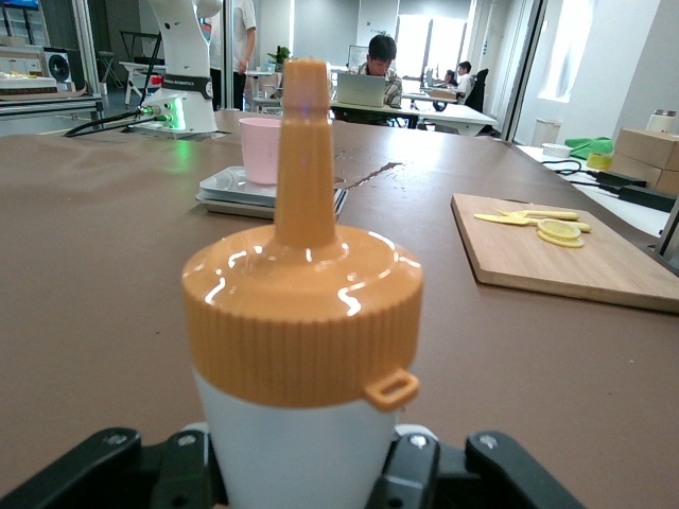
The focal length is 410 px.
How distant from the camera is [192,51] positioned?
3.368ft

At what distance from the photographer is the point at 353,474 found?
0.293ft

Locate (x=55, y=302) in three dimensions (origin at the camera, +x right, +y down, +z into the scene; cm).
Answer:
(-24.1, 3.9, 34.1)

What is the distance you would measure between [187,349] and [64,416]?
0.085 meters

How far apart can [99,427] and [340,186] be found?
1.985 feet

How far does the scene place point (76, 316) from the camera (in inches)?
12.84

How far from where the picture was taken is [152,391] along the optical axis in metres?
0.263

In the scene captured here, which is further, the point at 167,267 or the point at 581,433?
the point at 167,267

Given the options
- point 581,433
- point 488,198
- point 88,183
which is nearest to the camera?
point 581,433

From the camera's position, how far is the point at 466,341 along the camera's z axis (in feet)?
1.137

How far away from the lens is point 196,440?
11.7 centimetres

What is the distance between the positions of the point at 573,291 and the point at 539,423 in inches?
8.52

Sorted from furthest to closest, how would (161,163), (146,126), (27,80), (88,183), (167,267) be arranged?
(27,80) → (146,126) → (161,163) → (88,183) → (167,267)

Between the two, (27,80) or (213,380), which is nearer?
(213,380)

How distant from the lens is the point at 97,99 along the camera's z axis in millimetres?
1842

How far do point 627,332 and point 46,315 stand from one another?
0.510 m

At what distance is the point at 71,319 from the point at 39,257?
0.134 meters

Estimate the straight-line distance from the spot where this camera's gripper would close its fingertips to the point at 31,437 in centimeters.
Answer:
17.5

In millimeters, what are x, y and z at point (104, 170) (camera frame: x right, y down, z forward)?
(-417, -151, 714)

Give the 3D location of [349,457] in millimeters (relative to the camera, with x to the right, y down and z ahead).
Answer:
(2, 42, 86)

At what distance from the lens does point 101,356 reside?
0.941 ft

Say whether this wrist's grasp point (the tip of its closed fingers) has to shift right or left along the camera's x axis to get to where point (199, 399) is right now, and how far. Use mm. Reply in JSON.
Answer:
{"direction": "left", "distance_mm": 80}

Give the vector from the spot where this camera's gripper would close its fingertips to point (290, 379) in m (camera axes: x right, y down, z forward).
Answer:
(0.001, -0.038, -0.090)

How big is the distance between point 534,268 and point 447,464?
0.403 m

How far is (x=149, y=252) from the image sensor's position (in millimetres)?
441

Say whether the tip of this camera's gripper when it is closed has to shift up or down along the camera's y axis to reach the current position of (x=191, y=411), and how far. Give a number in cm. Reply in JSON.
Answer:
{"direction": "down", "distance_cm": 3.6}

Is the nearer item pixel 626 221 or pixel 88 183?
pixel 88 183
